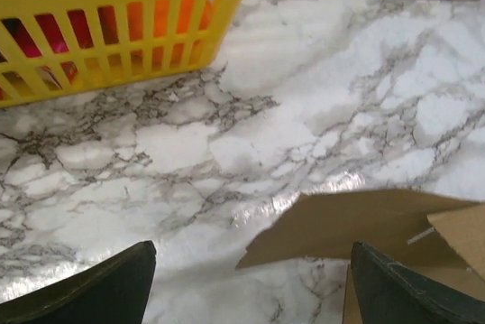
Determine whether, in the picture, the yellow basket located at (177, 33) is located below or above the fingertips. above
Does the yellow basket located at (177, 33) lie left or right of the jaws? left
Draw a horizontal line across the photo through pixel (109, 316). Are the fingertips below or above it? above
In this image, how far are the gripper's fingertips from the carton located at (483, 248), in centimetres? 12.5
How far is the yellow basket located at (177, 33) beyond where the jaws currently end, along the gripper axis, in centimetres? 15.1
